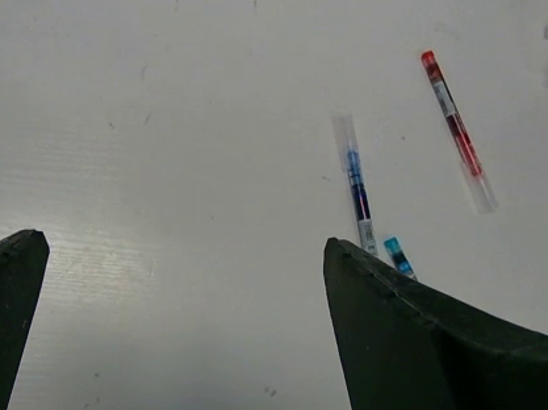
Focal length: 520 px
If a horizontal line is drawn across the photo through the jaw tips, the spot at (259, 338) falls below it.
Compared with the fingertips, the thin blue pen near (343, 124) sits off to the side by 0.115 m to the right.
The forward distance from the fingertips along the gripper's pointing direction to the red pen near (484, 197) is 0.176 m.
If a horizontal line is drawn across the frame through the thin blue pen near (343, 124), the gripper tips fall below it.
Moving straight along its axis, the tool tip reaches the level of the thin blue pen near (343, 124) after 0.217 m.
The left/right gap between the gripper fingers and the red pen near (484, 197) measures 0.231 m to the right.
